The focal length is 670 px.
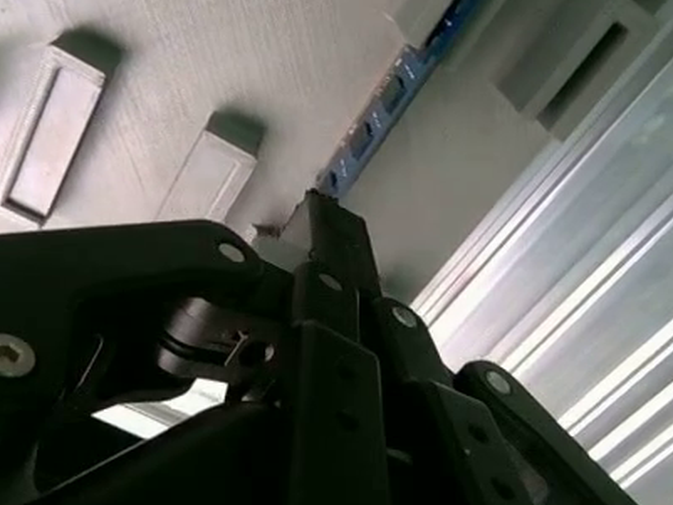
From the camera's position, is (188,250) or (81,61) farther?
(81,61)

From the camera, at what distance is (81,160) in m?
0.20

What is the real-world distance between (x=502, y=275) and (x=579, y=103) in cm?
7.5

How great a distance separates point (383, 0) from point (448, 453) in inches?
5.17

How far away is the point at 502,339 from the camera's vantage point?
0.25 metres

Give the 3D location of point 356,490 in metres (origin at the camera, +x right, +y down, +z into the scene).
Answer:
(0.002, 0.027, 0.076)

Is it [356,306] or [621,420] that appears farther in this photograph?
[621,420]

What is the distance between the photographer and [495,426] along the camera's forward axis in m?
0.10

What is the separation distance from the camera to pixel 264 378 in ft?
0.35

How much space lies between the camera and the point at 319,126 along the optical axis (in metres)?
0.20

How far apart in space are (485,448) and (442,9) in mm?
108

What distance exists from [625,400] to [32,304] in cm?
24.1

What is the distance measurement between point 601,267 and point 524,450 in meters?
0.13

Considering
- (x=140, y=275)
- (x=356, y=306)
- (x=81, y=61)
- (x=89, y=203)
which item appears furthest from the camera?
(x=89, y=203)

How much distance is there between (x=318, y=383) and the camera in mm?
91

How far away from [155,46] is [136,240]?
98 millimetres

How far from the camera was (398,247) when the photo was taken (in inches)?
8.68

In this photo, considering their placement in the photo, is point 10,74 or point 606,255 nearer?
point 10,74

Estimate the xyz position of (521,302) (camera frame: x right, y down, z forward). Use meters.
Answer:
(0.064, 0.018, 0.239)

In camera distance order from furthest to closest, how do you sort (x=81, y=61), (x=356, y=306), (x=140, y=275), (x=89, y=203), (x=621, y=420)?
1. (x=621, y=420)
2. (x=89, y=203)
3. (x=81, y=61)
4. (x=356, y=306)
5. (x=140, y=275)

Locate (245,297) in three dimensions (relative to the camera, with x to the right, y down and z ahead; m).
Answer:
(-0.016, 0.008, 0.116)

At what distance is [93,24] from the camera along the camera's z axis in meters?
0.18

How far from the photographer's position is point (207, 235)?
0.392 feet
